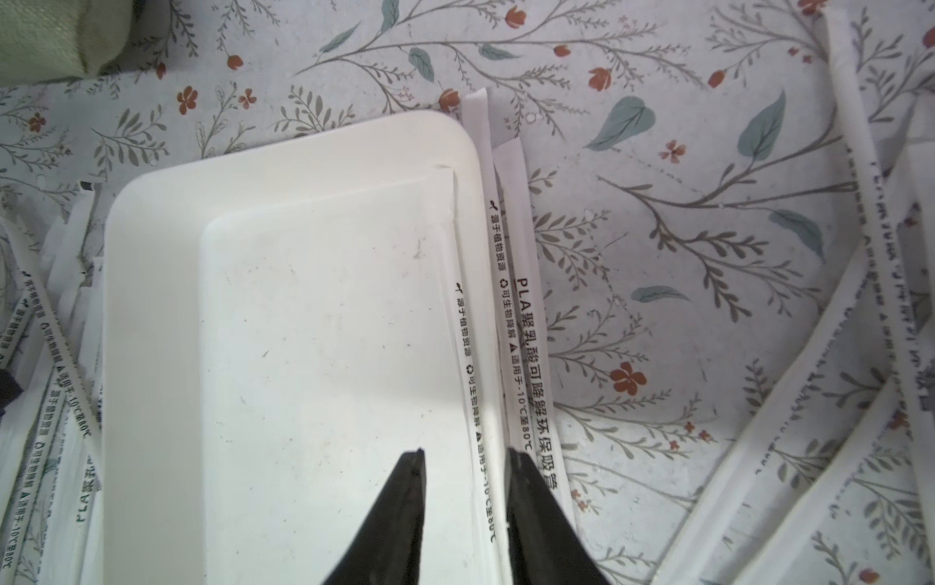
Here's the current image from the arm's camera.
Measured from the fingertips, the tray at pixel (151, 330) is 190 mm away.
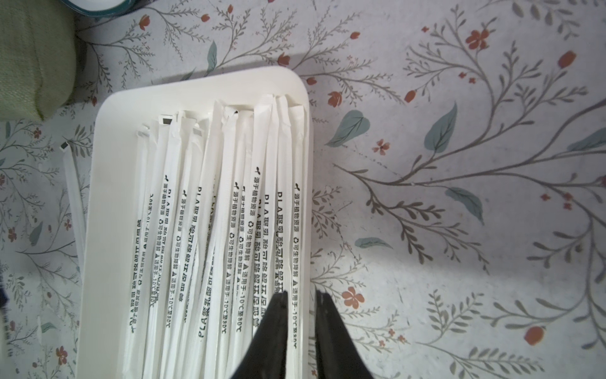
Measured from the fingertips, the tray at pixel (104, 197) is 198 mm away.
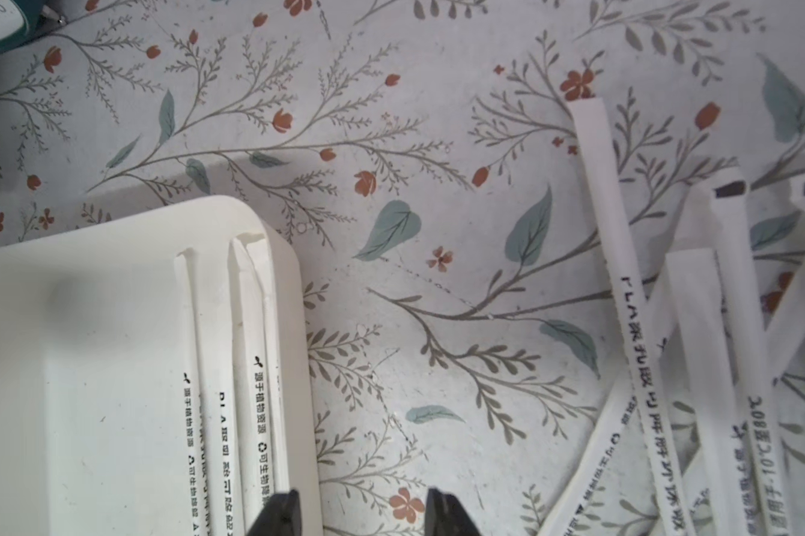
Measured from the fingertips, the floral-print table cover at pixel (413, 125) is 157 mm away.
